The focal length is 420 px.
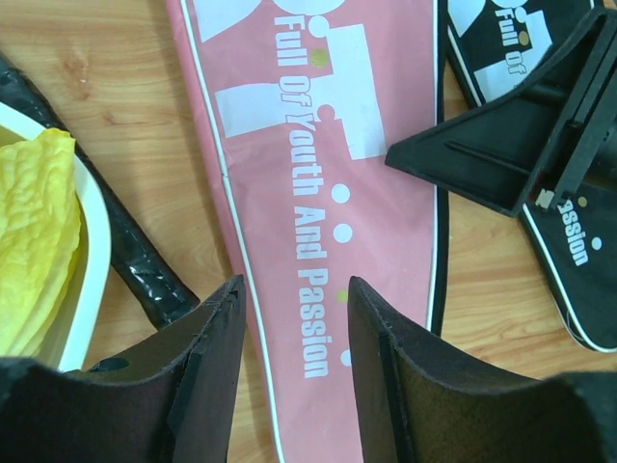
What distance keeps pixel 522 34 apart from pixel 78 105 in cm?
35.2

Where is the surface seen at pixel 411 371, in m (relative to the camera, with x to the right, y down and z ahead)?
(0.018, 0.024, 0.072)

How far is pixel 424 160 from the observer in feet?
0.800

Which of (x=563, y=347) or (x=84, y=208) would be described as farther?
(x=563, y=347)

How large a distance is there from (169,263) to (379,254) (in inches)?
5.31

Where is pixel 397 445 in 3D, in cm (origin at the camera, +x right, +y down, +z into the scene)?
(1.6, 3.9, 7.5)

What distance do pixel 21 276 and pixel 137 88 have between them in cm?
15.0

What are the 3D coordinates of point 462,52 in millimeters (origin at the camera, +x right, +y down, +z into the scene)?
(123, -143, 335)

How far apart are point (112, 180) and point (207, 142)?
63 mm

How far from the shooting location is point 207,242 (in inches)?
10.52

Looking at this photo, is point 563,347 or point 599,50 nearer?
point 599,50

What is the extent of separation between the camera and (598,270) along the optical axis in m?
0.361

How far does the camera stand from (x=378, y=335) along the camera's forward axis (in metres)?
0.094

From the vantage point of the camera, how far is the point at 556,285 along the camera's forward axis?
35.2 centimetres

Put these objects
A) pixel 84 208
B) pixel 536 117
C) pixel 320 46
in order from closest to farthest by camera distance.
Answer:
pixel 84 208 < pixel 536 117 < pixel 320 46

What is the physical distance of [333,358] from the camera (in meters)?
0.264

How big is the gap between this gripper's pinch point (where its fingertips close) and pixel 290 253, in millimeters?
108

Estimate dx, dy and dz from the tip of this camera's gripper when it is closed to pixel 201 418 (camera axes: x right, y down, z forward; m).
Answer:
(-0.016, 0.016, -0.072)

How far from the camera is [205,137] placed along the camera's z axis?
24.9cm

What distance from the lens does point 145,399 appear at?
4.9 centimetres

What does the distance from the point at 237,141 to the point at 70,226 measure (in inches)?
4.51

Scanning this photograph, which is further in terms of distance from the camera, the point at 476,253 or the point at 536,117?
the point at 476,253

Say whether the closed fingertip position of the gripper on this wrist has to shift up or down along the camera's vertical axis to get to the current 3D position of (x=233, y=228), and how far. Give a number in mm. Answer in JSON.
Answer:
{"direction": "up", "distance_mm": 21}

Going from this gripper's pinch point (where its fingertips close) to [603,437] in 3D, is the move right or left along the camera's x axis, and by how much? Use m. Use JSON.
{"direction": "right", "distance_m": 0.027}

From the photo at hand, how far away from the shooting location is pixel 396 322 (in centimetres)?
10.2

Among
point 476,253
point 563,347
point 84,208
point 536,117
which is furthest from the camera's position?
point 563,347

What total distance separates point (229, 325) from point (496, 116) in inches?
7.33
